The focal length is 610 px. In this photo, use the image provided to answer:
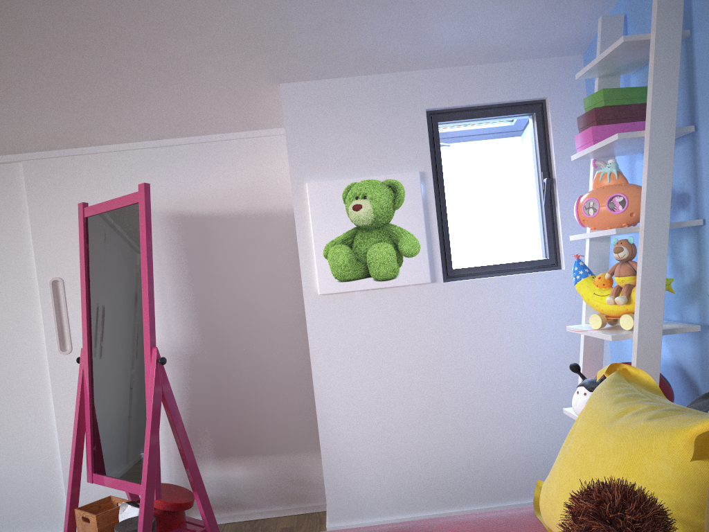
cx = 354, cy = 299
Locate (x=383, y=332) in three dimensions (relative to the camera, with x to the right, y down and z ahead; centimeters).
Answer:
(12, 13, 245)

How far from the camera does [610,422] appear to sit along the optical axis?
1.14 metres

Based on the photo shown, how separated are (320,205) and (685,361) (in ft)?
4.56

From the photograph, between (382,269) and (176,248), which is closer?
(382,269)

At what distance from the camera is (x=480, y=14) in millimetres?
2114

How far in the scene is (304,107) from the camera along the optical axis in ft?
7.89

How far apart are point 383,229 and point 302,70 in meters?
0.68

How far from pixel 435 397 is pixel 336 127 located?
1146 millimetres

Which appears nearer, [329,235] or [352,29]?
[352,29]

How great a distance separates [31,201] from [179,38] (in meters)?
1.17

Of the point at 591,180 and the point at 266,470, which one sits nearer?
the point at 591,180

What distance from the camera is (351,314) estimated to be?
244cm

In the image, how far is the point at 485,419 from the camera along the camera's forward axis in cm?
248

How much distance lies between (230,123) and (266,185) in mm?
303

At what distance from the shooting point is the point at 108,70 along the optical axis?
7.16 ft

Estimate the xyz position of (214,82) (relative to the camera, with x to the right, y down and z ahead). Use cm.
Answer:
(-53, -83, 234)

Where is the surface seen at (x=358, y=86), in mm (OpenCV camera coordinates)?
(15, -839, 2409)

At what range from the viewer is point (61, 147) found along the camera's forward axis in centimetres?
269

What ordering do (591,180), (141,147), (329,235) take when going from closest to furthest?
(591,180)
(329,235)
(141,147)

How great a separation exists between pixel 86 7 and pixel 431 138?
1293 mm

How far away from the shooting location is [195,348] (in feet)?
9.14

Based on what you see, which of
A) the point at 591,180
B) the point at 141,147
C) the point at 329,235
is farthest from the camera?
the point at 141,147

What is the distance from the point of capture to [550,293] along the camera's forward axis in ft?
8.11
